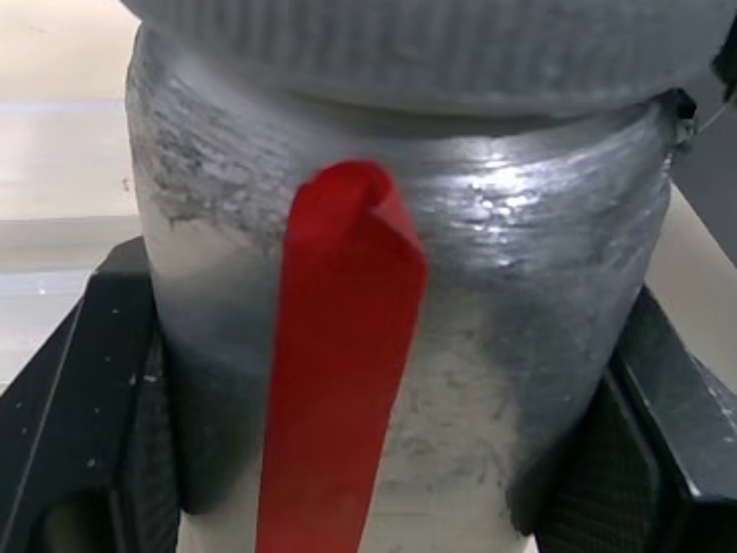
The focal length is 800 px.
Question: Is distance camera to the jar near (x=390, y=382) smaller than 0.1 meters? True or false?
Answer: true

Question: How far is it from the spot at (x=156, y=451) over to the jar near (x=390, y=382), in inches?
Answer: About 0.9 inches apart.

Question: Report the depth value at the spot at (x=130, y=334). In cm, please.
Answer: Its depth is about 6.8 centimeters.

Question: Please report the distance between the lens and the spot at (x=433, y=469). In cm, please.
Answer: Looks like 6.7 centimeters.

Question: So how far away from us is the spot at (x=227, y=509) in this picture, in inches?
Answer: About 3.0 inches.

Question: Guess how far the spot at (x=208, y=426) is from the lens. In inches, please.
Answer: Looks like 2.8 inches.

